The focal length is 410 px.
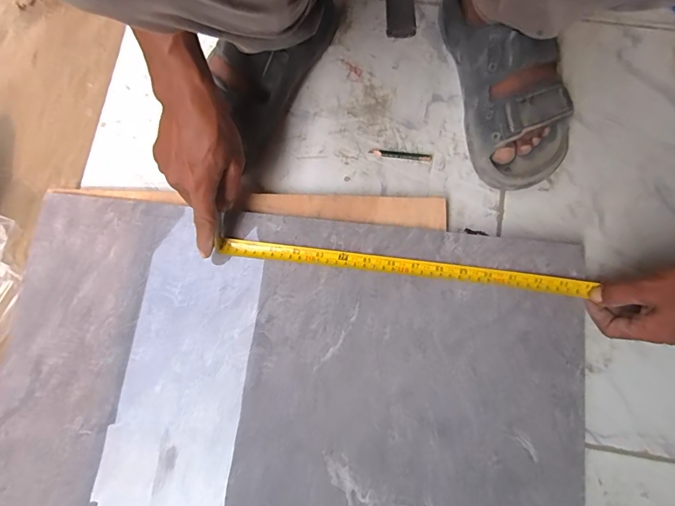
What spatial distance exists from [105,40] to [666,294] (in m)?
0.71

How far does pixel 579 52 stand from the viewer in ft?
1.71

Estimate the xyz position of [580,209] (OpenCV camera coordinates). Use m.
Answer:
(0.274, -0.048, 0.471)

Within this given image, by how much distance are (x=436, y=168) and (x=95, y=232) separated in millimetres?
395

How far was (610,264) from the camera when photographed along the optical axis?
464mm

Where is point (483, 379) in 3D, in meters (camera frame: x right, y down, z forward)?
(0.147, 0.128, 0.413)

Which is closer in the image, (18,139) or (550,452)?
(550,452)

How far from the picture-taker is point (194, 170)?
368mm

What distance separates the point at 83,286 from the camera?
0.44 meters

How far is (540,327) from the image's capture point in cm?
42.3

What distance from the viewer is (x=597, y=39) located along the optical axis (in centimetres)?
52.2

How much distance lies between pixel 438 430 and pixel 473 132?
32.4 cm

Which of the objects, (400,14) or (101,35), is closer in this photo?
(400,14)

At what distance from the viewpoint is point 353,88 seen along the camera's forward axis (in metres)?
0.52

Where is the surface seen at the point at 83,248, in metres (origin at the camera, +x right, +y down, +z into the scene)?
(-0.282, -0.005, 0.451)

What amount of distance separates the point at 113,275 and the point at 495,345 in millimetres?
411

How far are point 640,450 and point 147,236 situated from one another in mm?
567

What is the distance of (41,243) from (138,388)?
7.78 inches

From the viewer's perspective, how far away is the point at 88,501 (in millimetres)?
396

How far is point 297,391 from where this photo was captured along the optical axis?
1.368 feet

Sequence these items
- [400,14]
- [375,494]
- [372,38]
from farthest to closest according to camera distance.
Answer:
1. [372,38]
2. [375,494]
3. [400,14]

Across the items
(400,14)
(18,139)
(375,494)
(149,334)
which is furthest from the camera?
(18,139)

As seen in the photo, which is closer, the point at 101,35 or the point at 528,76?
the point at 528,76
